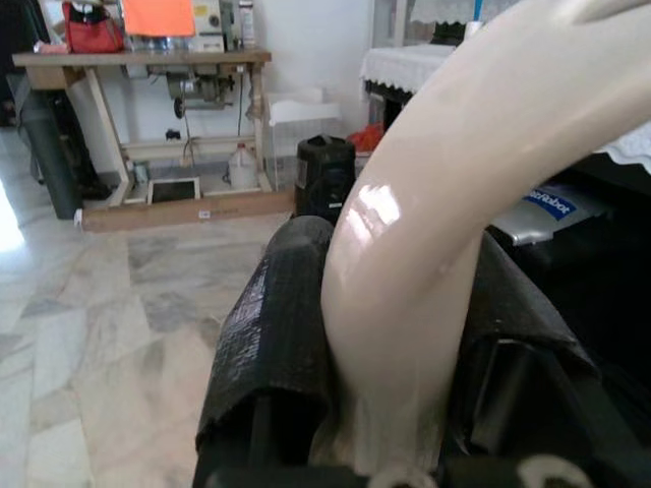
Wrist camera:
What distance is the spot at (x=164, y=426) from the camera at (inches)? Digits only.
39.2
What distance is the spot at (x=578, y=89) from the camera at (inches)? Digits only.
2.5
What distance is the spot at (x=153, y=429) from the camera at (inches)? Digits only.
38.8
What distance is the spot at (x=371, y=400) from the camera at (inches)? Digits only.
2.6
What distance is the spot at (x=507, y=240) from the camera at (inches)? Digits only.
35.4
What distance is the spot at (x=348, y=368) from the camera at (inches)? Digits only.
2.6
